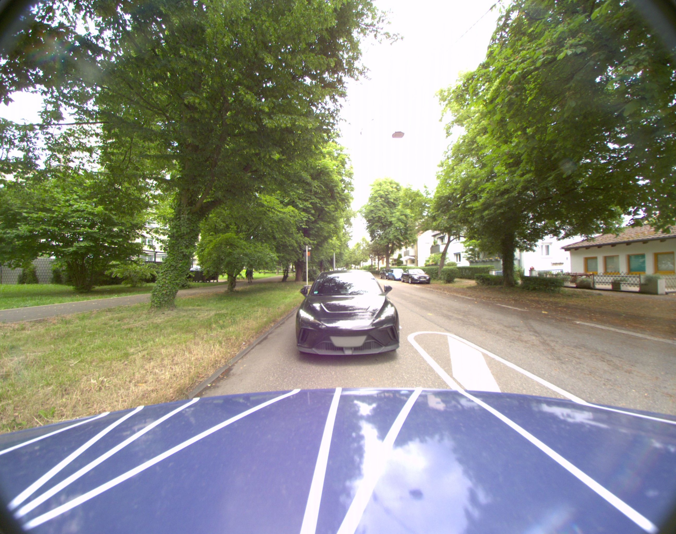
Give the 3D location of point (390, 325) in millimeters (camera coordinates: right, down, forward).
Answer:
(821, 909, 3843)

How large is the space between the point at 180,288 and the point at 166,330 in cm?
150

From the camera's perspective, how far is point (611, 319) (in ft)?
23.5

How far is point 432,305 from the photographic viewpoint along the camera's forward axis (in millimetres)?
10028

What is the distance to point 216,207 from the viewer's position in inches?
269

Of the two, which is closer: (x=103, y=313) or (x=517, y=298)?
(x=103, y=313)

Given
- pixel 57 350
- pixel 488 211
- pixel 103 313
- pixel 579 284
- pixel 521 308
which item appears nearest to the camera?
pixel 57 350

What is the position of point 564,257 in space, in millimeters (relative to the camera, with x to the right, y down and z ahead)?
(20208, -1067, 21275)

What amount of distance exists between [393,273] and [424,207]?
14270 millimetres

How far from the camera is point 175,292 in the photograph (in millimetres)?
6590

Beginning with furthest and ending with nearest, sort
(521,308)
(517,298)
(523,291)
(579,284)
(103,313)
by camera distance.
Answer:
1. (579,284)
2. (523,291)
3. (517,298)
4. (521,308)
5. (103,313)

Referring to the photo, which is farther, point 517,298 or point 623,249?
point 623,249

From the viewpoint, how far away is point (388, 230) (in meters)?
37.1

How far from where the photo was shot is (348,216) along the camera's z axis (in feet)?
162

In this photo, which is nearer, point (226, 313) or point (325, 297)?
point (325, 297)

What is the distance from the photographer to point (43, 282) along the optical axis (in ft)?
56.1

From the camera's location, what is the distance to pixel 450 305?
10.0 m

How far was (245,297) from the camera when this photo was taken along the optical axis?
40.2 feet

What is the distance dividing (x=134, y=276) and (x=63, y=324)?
11864mm

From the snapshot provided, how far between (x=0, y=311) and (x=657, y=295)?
84.0ft

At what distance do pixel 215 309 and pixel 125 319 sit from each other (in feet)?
7.59

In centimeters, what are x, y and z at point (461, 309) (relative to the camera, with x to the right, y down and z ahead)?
(466, 150, 906)

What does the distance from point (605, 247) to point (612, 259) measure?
2.70ft
